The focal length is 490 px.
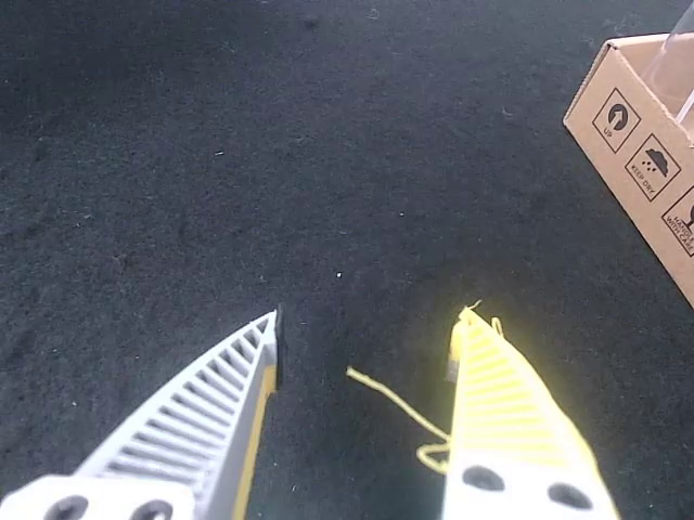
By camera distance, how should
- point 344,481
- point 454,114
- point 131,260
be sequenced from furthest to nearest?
point 454,114, point 131,260, point 344,481

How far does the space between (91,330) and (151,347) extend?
2.7 centimetres

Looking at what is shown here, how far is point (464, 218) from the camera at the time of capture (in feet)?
0.833

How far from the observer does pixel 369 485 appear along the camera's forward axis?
177 millimetres

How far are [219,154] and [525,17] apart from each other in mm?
264

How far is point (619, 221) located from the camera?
0.845ft

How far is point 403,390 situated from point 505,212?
0.114 m

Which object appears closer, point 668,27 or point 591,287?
point 591,287

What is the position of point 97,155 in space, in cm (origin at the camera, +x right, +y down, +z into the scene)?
(-12.8, -5.4, 26.8)

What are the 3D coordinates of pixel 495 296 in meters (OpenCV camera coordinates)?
(0.074, 0.019, 0.227)

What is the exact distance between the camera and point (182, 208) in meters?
0.249

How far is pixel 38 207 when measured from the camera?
0.244 metres

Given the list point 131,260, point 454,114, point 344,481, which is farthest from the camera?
point 454,114

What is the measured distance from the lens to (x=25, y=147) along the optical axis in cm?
26.9

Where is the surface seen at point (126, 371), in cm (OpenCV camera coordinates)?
(-8.3, 4.6, 19.8)

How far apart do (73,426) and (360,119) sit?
215 mm

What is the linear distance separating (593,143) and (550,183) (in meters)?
0.034

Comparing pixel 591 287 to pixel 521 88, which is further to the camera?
pixel 521 88

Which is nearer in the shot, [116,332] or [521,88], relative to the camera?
[116,332]

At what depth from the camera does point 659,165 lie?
0.235 metres

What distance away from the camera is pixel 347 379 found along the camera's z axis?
20.0 centimetres

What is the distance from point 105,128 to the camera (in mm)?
281

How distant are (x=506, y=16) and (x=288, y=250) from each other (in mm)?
273
